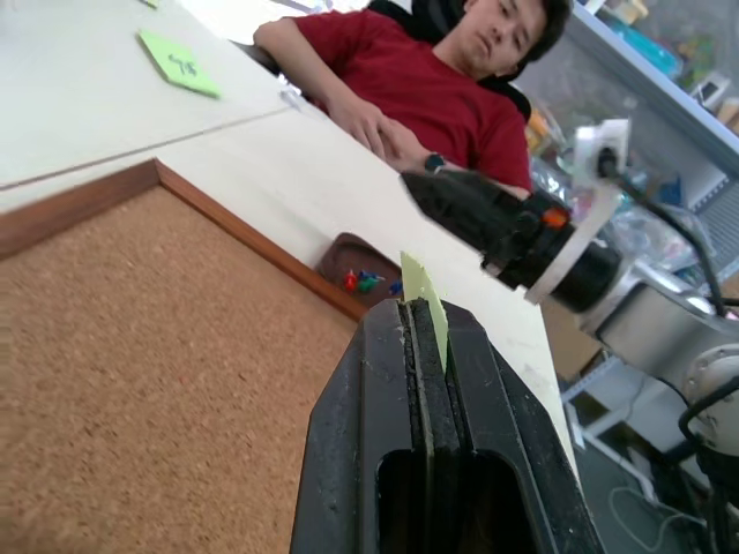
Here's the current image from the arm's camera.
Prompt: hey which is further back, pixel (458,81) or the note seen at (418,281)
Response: The more distant is pixel (458,81).

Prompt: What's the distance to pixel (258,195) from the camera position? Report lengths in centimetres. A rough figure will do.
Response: The camera is 35 cm from pixel (258,195).

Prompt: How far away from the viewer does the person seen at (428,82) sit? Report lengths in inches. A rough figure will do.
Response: I'd estimate 39 in.

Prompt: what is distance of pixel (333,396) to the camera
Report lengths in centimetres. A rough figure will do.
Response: The depth is 7 cm.

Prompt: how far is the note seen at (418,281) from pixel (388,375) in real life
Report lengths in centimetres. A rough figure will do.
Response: That's roughly 4 cm.

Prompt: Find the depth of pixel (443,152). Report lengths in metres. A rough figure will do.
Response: Roughly 0.96 m.

